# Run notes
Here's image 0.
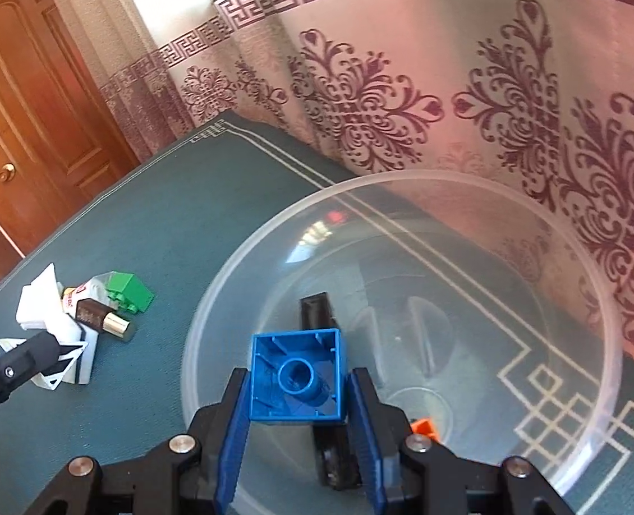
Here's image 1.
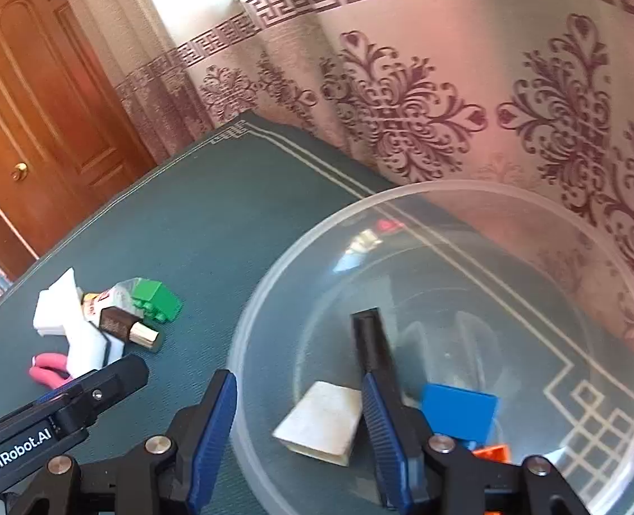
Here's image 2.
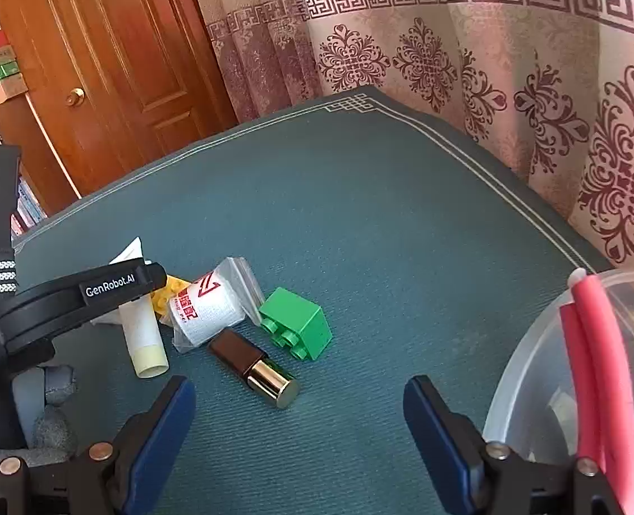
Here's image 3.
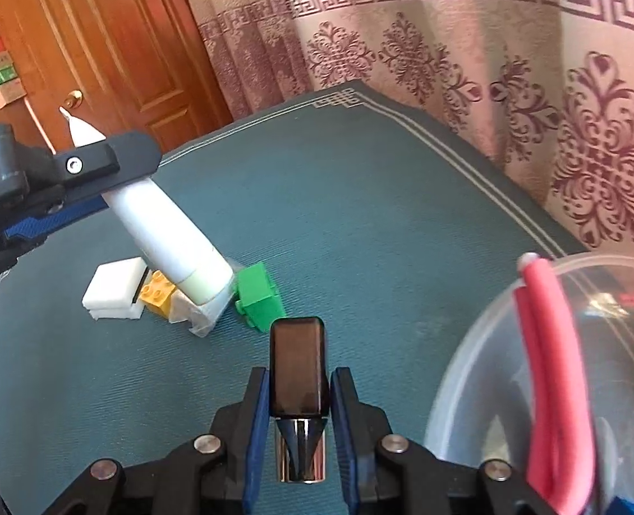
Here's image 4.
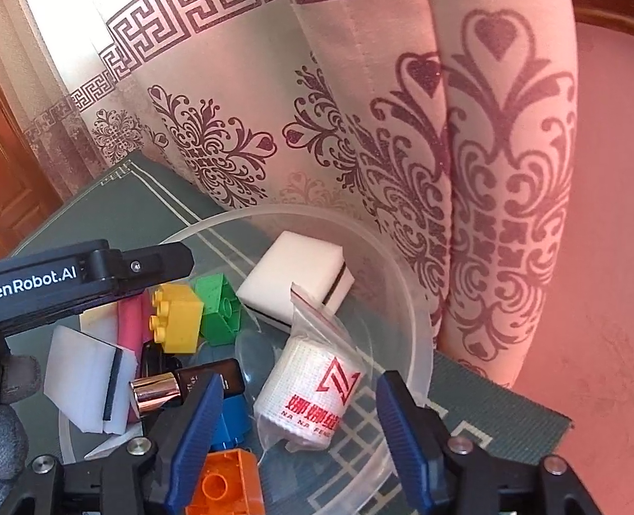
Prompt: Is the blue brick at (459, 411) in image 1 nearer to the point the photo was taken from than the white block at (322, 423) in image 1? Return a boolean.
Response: True

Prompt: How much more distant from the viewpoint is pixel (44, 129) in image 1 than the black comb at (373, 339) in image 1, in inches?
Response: Roughly 31.8 inches.

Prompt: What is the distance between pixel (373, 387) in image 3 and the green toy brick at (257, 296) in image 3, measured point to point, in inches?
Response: Roughly 3.4 inches.

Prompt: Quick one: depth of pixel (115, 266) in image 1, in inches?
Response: Roughly 14.7 inches.

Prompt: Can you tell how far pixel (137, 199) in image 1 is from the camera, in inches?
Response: Roughly 20.3 inches.

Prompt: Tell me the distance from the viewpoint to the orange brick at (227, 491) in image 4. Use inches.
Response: Roughly 4.7 inches.

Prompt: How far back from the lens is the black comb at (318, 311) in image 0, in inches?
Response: Roughly 7.0 inches.

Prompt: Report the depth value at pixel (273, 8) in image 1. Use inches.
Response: Roughly 11.5 inches.

